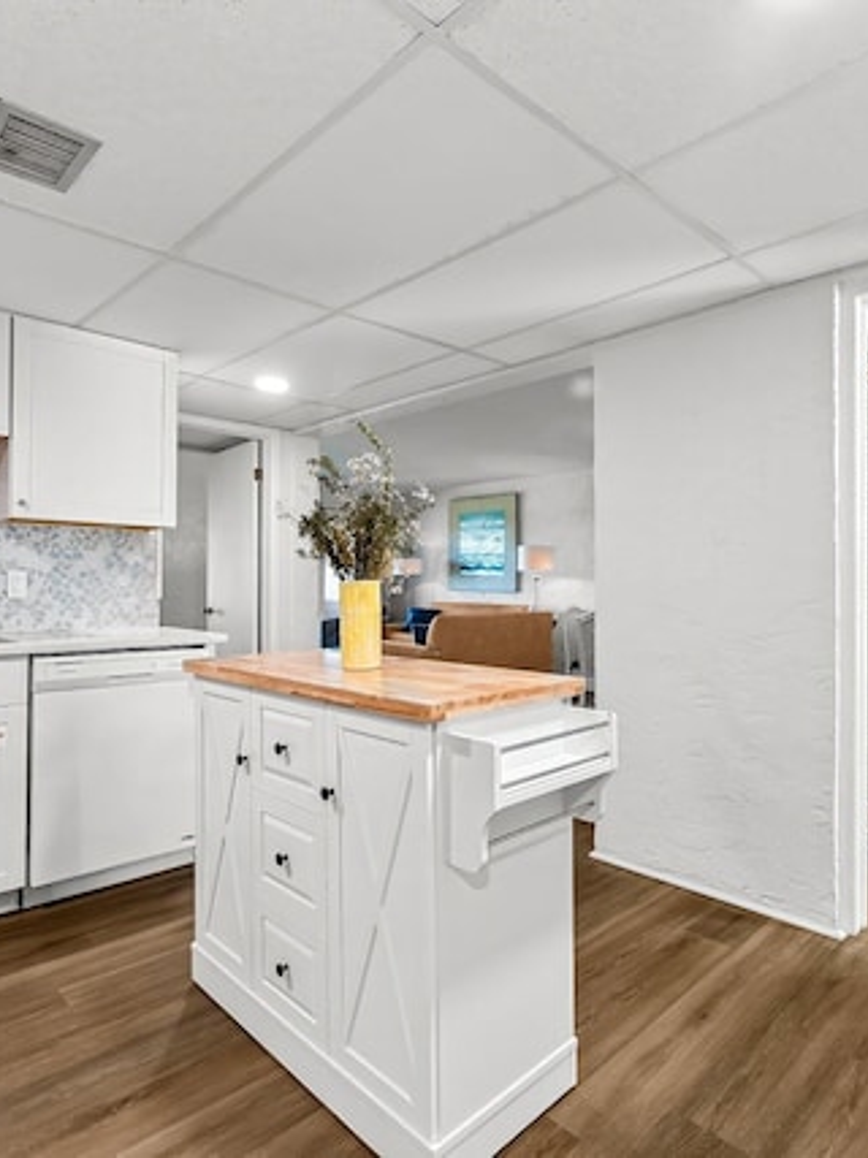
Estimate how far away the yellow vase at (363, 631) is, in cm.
203.3
